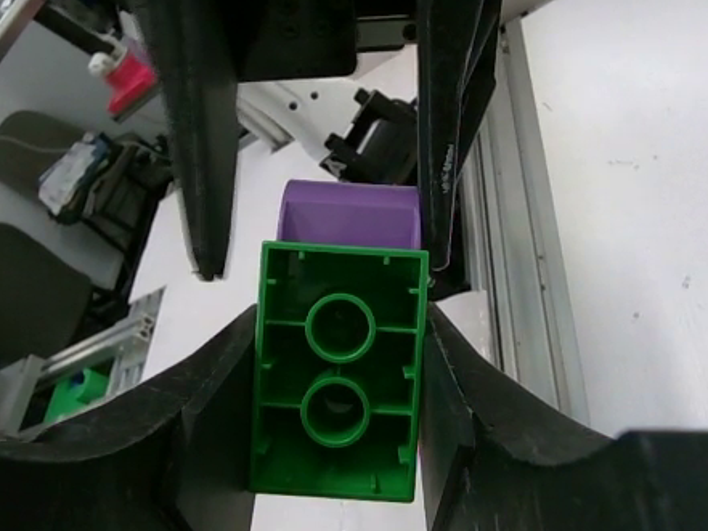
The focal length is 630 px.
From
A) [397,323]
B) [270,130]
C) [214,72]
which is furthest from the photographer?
[270,130]

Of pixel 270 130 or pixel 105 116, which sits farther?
pixel 105 116

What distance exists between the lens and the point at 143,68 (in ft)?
4.621

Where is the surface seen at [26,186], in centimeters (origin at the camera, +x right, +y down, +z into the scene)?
(-137.2, -33.0, 264.0)

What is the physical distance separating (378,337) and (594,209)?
1.413 feet

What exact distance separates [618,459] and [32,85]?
9.800ft

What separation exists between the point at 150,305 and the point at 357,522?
52.5 centimetres

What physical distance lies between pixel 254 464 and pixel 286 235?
4.8 cm

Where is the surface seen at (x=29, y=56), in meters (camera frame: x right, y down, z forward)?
(-1.308, -0.841, 2.509)

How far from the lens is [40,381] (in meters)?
0.994

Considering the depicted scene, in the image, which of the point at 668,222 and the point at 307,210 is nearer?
the point at 307,210

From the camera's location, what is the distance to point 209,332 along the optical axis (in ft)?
2.554

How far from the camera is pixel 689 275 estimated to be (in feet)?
1.409

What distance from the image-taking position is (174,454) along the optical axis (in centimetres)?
7.5

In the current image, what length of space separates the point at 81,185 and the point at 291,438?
2.594 m

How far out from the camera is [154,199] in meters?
3.047

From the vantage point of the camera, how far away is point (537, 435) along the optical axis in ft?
0.240

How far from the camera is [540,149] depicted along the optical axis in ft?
1.911

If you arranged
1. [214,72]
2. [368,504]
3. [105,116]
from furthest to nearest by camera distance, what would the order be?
[105,116] > [368,504] > [214,72]

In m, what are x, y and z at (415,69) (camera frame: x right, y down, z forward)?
(0.076, -0.244, 0.774)

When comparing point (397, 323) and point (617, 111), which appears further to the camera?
point (617, 111)

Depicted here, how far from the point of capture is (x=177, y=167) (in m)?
0.143

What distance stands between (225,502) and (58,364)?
0.979 meters
